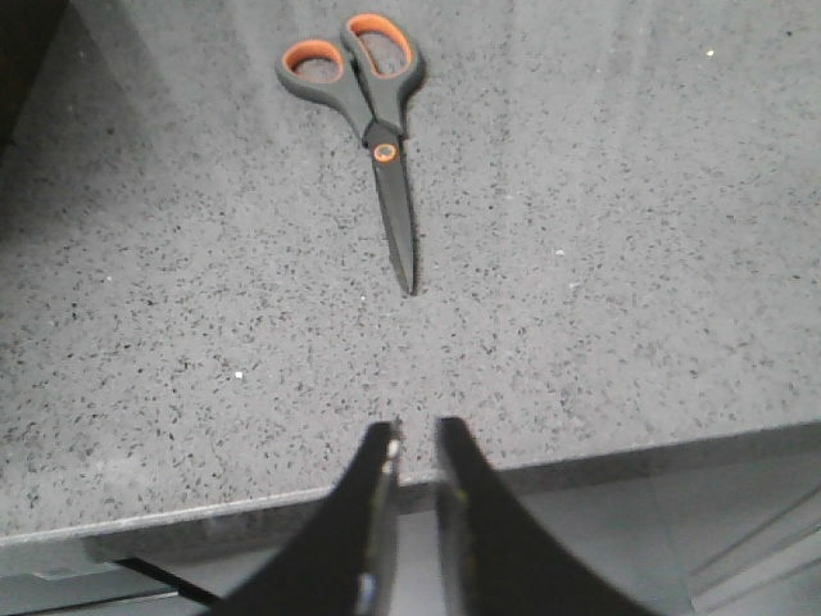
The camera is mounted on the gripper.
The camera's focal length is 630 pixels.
side offset from the fingertips to the scissors near (368,95) = 0.02 meters left.
wrist-cam vertical offset from the tool axis to the scissors near (368,95) = 0.05 meters up.
the scissors near (368,95) forward distance from tips along the tool axis = 0.25 meters.
